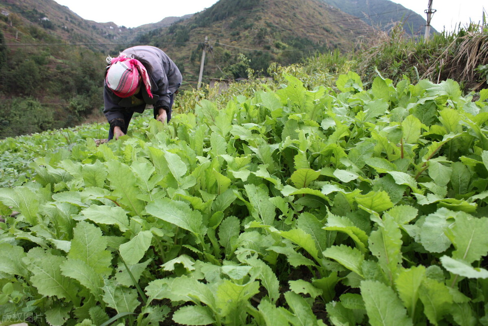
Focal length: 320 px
1. Is it the dark sleeve at (112, 109) or the broad green leaf at (387, 247) that's farther from the camera?
A) the broad green leaf
B) the dark sleeve
B
2. What's the distance to the dark trousers at (131, 113) from the camera position?
A) 84 inches
B) 30 inches
C) 139 inches
D) 50 inches
A
3. Distance of the gray jacket at (159, 84) from the lens?
A) 77 inches
B) 40 inches
C) 148 inches
A
4. Which is further off, the point at (165, 206) or the farmer bending over at (138, 86)?
A) the point at (165, 206)
B) the farmer bending over at (138, 86)
B
5. What's the range from the camera to the point at (177, 234)?
A) 17 inches
B) 9 inches
C) 31 inches
D) 57 inches
C
6. How far does the camera sit from the point at (214, 188)?
A) 35 inches
B) 61 inches
A
